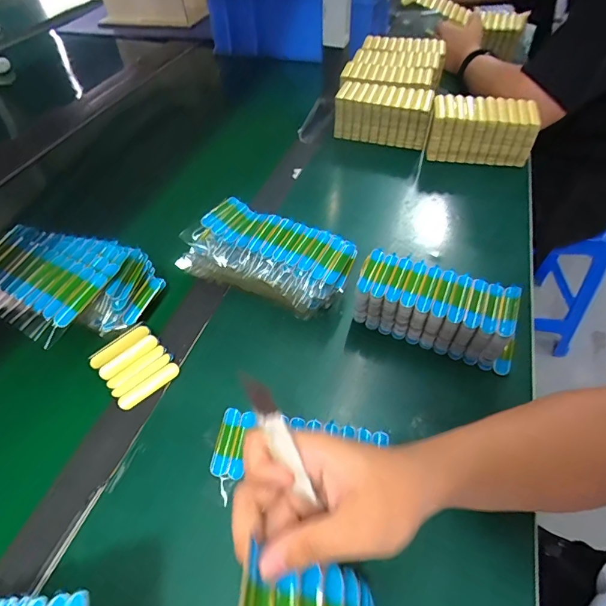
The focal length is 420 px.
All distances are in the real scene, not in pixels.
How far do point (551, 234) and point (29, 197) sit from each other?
1.60 m

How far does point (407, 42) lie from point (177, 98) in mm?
747

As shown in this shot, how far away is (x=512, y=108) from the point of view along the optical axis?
68.2 cm

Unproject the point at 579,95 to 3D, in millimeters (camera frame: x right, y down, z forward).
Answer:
(546, -409, 836)

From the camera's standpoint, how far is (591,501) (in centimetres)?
33.4

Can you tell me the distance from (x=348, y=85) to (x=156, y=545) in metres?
0.72

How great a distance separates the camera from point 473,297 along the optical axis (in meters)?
0.43

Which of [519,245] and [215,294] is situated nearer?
[215,294]

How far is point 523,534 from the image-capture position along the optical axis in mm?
322

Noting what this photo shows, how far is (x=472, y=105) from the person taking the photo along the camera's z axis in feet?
2.25

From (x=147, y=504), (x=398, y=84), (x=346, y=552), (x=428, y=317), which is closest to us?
(x=346, y=552)

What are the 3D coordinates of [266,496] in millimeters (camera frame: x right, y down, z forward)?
(-22, 117, 256)

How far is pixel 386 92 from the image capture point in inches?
28.58

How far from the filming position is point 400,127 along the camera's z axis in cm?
70.5

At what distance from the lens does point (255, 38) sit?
3.131 feet

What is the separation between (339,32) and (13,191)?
4.025ft

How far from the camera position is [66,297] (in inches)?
16.40

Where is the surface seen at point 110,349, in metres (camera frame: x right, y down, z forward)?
(-0.195, 0.047, 0.428)

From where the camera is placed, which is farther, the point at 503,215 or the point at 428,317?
the point at 503,215

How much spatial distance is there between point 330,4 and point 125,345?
67.5cm

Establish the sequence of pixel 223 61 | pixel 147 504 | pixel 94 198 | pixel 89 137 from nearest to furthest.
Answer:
1. pixel 147 504
2. pixel 223 61
3. pixel 89 137
4. pixel 94 198

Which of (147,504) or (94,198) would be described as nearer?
(147,504)

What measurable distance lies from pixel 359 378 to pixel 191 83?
1108 millimetres
